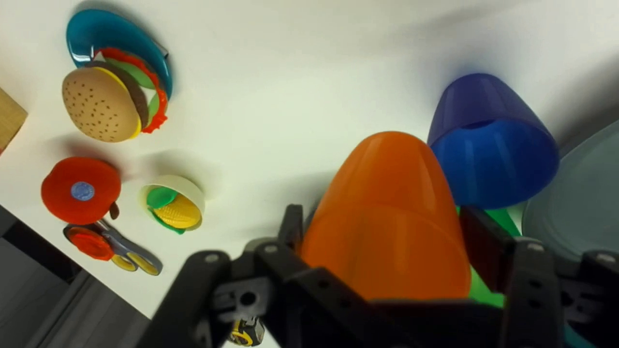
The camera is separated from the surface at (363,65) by 11.2 inches.
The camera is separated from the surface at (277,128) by 13.6 inches.
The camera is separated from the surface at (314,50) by 11.2 inches.
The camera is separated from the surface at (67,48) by 12.8 inches.
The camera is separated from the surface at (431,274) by 6.3 inches.
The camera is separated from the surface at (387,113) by 12.2 inches.
